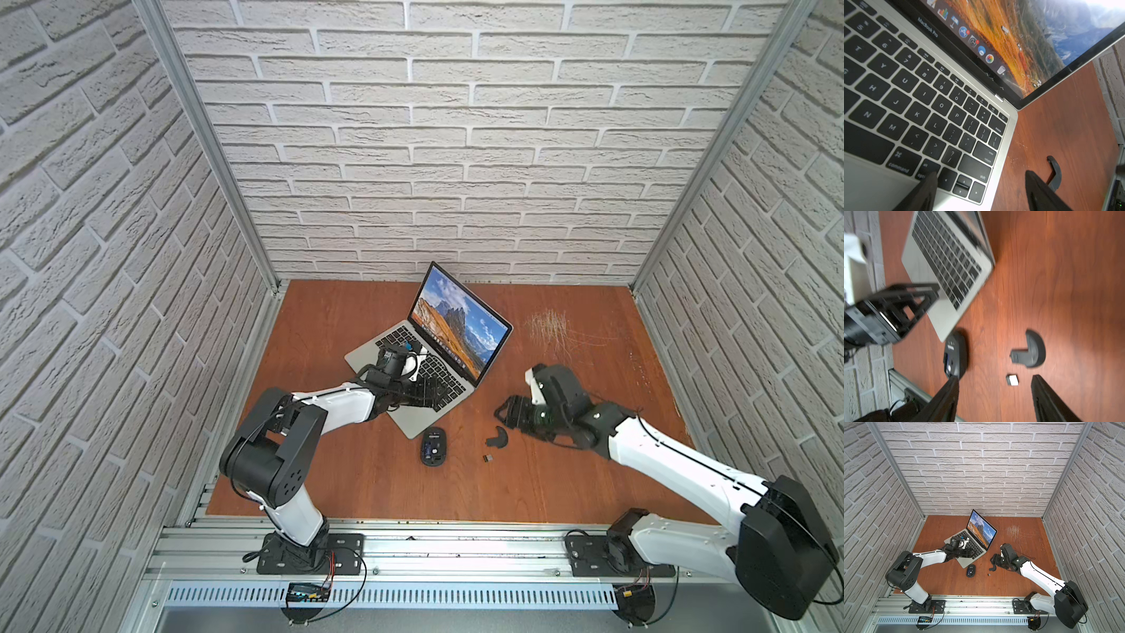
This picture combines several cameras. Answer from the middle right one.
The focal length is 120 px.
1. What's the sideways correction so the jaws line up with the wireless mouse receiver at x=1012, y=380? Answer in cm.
Right: 2.4 cm.
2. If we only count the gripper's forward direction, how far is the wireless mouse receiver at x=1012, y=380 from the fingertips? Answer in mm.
71 mm.
